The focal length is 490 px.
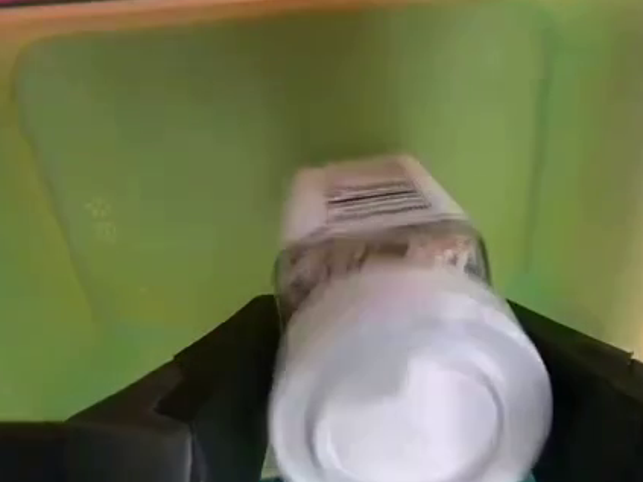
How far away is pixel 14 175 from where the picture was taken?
0.15 metres

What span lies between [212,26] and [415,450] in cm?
13.0

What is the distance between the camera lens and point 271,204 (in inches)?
6.94

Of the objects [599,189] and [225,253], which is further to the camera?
[225,253]

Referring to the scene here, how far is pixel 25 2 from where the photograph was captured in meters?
0.09

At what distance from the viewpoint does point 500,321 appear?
71 mm

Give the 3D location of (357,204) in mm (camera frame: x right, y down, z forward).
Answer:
(8, -8, 106)

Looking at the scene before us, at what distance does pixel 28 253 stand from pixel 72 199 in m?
0.02

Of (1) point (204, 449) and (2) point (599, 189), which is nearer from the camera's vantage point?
(1) point (204, 449)

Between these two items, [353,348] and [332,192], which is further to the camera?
[332,192]

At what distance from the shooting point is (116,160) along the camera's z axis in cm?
16.4

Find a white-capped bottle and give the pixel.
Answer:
(383, 247)

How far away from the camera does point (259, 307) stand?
0.10 metres

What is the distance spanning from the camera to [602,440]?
0.210ft

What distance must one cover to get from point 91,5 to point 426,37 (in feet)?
0.33

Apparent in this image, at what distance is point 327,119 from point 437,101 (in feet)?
0.12

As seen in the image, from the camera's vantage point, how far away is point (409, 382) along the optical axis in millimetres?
71

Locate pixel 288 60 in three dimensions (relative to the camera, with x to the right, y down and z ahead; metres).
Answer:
(-0.010, -0.057, 0.154)
